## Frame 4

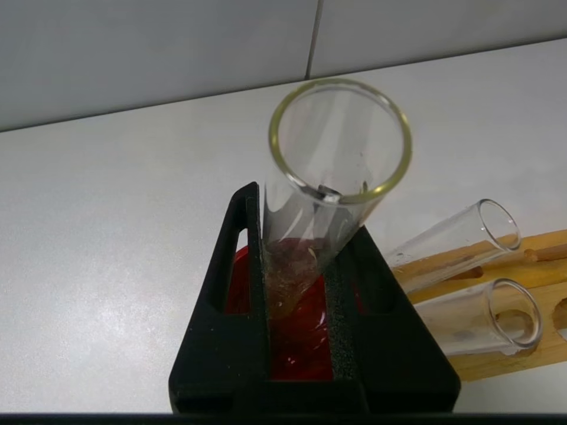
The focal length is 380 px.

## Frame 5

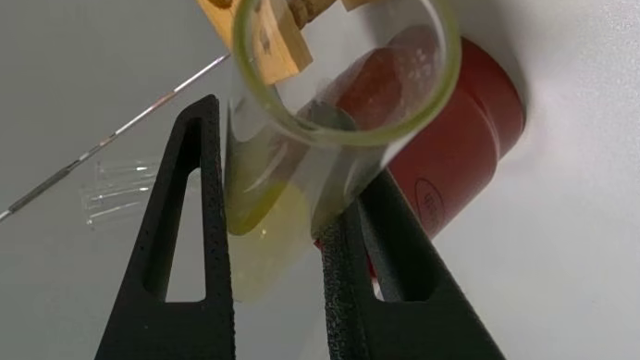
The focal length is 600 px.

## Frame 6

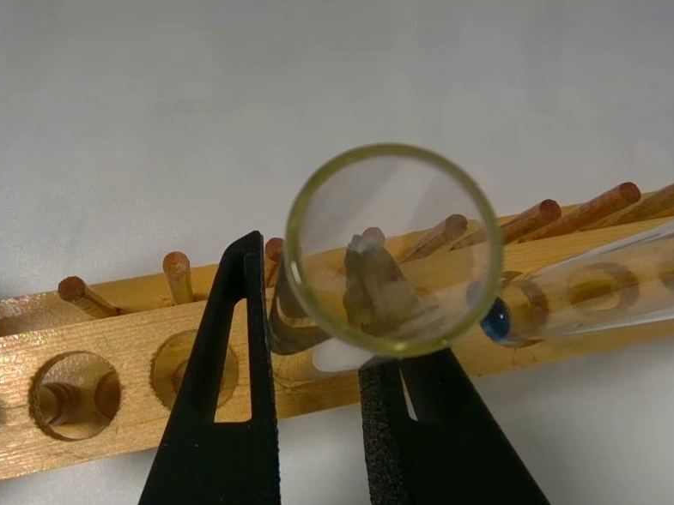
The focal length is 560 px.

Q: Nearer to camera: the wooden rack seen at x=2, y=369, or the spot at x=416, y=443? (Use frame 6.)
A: the spot at x=416, y=443
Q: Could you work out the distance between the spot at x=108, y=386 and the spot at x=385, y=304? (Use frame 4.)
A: 23.5 cm
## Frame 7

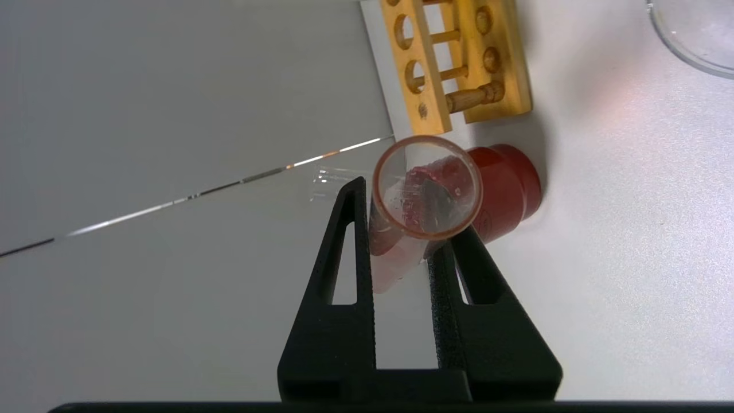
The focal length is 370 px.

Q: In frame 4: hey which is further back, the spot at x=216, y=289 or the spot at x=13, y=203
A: the spot at x=13, y=203
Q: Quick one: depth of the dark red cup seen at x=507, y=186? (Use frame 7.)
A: 27.9 cm
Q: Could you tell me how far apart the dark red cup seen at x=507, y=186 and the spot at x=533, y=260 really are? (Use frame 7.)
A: 9.6 cm
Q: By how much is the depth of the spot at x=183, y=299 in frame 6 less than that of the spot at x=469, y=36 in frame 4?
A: 13.3 cm
